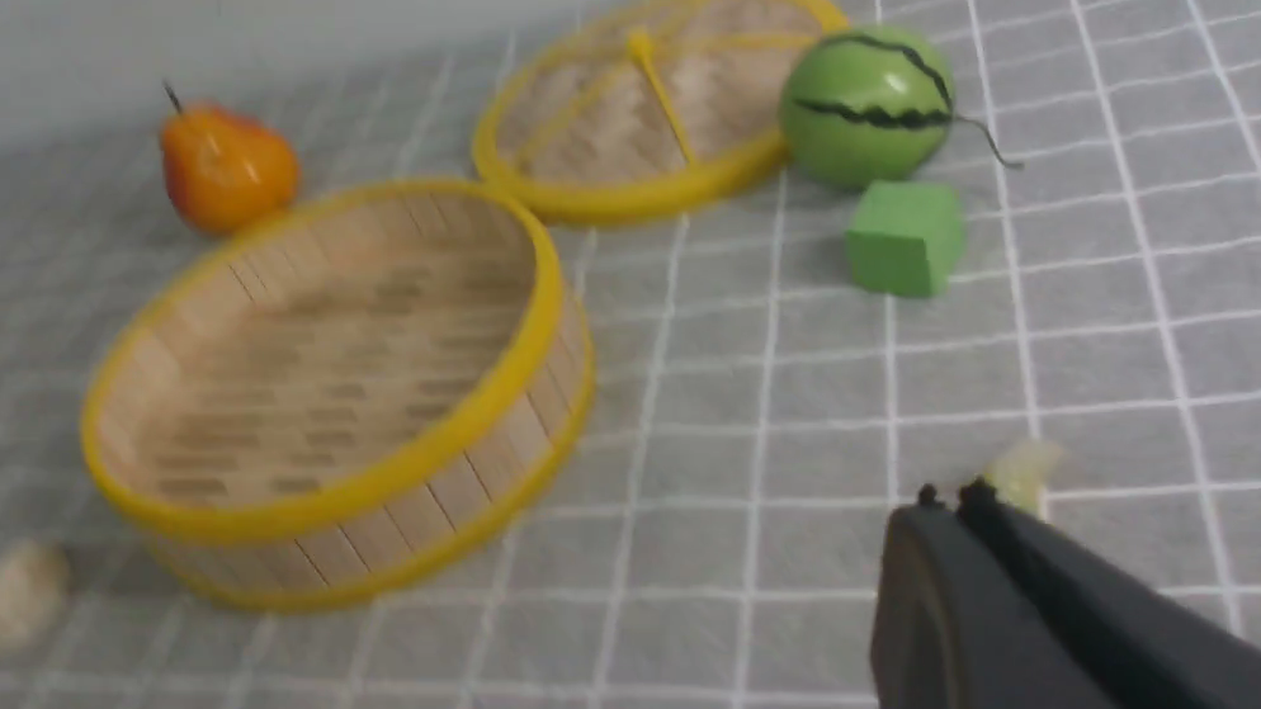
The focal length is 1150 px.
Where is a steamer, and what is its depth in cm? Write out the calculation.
Position in the image: (478, 482)
Edge pixels: (133, 524), (562, 271)
Size in pixels = √((562 - 133)² + (524 - 271)²) = 498 px
Real size ≈ 20.0 cm
Distance from the camera = focal length × real size / size in pixels = 1150 × 20.0 / 498 = 46.2 cm
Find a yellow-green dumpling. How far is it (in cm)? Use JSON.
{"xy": [1026, 466], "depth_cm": 40.3}
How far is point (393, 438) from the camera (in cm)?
48.9
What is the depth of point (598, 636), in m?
0.42
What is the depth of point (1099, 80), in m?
0.54
